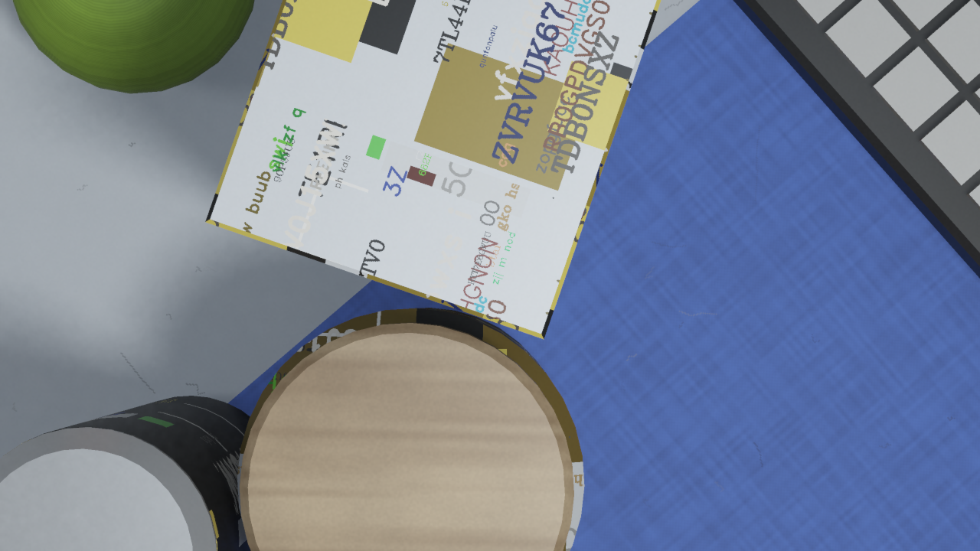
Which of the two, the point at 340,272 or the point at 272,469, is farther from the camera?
the point at 340,272

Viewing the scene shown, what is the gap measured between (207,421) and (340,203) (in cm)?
12.6

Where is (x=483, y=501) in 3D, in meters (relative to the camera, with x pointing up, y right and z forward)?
(-0.046, -0.001, 0.371)

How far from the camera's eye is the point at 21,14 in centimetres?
45.3

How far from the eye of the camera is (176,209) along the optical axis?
49.4 cm

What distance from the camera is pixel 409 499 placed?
0.37 metres

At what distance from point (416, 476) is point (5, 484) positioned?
82 mm

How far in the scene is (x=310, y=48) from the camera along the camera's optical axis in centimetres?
32.6

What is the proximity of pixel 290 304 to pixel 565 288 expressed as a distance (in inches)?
2.96

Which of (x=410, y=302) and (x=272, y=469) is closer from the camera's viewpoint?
(x=272, y=469)

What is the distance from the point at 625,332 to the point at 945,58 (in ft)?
0.37

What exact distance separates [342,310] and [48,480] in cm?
14.6

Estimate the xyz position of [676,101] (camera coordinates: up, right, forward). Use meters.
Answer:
(0.048, 0.051, 0.493)

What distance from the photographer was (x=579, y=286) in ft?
1.62

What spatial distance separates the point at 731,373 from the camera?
1.615ft

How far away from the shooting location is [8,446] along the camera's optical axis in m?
0.49

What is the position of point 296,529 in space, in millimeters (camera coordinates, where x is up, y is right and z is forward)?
(-52, -40, 371)

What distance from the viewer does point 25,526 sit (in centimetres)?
35.8

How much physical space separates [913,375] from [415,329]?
178 mm

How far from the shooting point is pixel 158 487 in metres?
0.36
